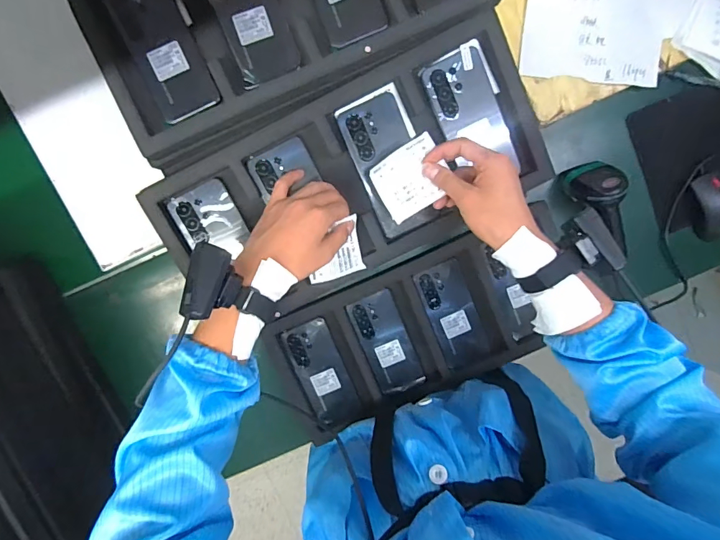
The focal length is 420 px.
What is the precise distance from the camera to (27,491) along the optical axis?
1.550 ft

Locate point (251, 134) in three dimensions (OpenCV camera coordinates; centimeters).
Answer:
(-13.6, -16.7, 51.3)

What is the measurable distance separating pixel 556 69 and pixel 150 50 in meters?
0.572

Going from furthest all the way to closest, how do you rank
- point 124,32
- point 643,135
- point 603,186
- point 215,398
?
point 643,135
point 603,186
point 124,32
point 215,398

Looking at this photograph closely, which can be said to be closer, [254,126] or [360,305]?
[254,126]

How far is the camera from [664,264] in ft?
2.278

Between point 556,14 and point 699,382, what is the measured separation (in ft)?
1.790

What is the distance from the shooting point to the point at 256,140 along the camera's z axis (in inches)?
20.20

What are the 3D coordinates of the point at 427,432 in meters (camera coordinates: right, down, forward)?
(0.080, 0.197, 0.509)

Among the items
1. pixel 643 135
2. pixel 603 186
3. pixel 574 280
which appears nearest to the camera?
pixel 574 280

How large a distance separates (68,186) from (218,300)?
0.413 meters

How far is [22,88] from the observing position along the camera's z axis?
1.926 feet

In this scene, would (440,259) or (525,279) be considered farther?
(440,259)

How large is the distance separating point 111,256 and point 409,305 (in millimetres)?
471

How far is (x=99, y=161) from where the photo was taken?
24.32 inches

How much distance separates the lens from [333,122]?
514 millimetres

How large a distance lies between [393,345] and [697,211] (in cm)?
52.2

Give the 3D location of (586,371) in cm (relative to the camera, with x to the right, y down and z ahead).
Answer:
(22.0, 9.8, 41.5)

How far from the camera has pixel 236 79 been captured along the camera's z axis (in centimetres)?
50.8

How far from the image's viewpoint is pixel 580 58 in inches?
25.52

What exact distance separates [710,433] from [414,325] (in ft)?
1.260

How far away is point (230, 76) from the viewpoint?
0.507 meters
